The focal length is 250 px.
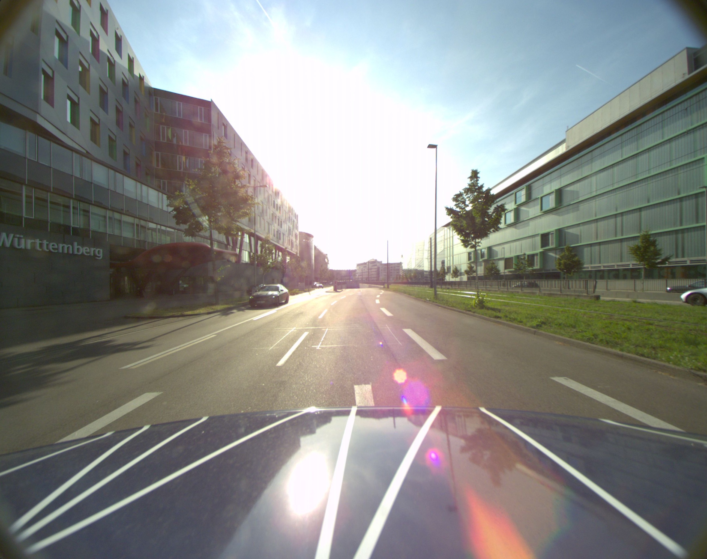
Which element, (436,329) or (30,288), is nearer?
(436,329)

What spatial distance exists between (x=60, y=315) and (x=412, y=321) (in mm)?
18138

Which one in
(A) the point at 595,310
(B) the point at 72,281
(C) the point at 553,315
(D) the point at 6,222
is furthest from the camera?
(B) the point at 72,281

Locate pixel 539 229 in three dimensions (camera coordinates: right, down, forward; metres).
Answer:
(36.75, -10.45, 49.50)

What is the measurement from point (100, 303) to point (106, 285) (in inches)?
75.2

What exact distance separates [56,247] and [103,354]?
58.3 feet

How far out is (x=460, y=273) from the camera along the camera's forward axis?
237 ft

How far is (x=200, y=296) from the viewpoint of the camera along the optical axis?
2809 centimetres

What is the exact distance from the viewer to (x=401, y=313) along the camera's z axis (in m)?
12.2

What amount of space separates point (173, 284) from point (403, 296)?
26250 mm

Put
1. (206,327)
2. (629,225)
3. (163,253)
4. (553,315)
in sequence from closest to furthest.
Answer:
(206,327)
(553,315)
(163,253)
(629,225)

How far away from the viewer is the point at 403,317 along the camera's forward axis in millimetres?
10883

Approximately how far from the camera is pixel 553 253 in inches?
1815

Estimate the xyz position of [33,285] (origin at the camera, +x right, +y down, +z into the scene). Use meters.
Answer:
(-20.16, 0.18, 15.58)

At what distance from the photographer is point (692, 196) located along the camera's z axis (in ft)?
90.1

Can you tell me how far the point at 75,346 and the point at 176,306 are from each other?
1244 centimetres

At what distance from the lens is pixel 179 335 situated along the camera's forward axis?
327 inches

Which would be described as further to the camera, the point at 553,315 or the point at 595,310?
the point at 595,310

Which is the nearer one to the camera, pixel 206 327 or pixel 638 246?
pixel 206 327

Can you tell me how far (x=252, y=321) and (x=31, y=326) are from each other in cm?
860

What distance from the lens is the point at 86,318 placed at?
41.0 ft

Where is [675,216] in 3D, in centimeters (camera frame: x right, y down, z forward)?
(3726, -770, 2888)

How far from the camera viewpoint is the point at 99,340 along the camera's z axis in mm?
7690
